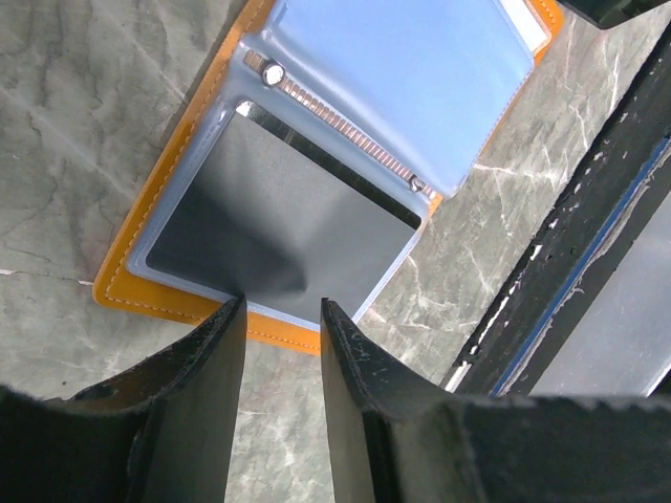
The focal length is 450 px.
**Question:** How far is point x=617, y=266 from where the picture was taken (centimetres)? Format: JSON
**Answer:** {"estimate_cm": 34.2}

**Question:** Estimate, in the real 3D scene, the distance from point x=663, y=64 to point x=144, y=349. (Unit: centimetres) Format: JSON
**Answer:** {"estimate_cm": 28.7}

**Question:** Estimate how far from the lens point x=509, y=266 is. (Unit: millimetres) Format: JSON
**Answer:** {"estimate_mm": 260}

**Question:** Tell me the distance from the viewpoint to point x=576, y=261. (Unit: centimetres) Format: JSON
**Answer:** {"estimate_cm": 30.5}

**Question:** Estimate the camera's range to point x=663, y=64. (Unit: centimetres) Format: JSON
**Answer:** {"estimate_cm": 24.8}

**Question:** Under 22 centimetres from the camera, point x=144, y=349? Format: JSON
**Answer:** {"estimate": true}

